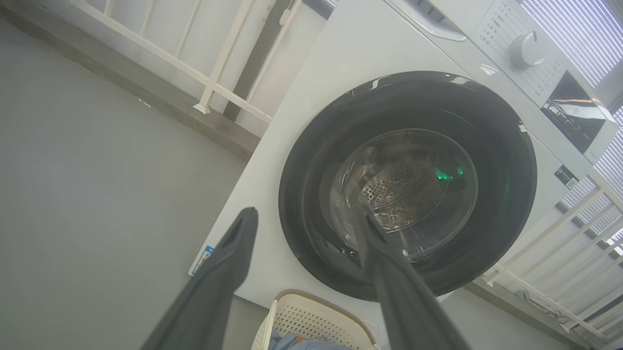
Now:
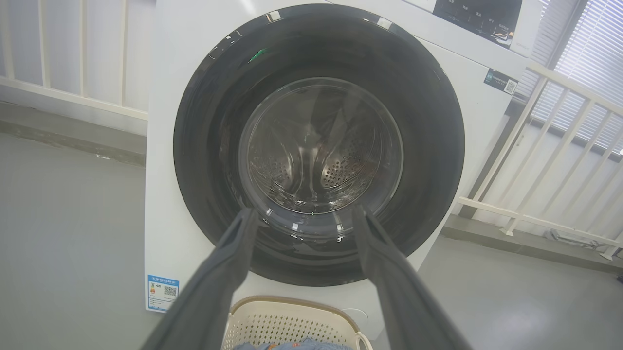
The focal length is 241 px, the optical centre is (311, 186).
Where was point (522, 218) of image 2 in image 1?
[505, 273]
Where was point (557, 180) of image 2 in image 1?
[546, 249]
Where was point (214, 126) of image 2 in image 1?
[333, 144]
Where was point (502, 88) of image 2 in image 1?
[565, 183]
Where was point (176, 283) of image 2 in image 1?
hidden
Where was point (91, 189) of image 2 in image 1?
[134, 135]
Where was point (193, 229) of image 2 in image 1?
[268, 220]
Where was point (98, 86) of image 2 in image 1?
[159, 32]
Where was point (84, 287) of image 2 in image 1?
[130, 237]
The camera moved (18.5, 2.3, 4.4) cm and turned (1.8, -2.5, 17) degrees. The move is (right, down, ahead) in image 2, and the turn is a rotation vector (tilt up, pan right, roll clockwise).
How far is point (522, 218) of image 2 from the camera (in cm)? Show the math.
Match in image 1: (505, 273)
Lens distortion: small
Corrected for the turn = (505, 273) rotated by (-1.8, 2.5, -17) degrees = (544, 220)
Shift in x = 544 − 522 = 22 px
Pixels from centre = 544 − 311 = 233 px
Depth = (focal length × move right − pixels from centre × move ahead) ÷ shift = (241 × 18.5 − 233 × 4.4) ÷ 22 = (4458.5 − 1025.2) ÷ 22 = 3433.3 ÷ 22 = 156.1 cm
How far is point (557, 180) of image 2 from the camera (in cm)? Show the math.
Match in image 1: (546, 249)
Lens distortion: too large to triangulate
Depth by eye ≈ 145.8 cm
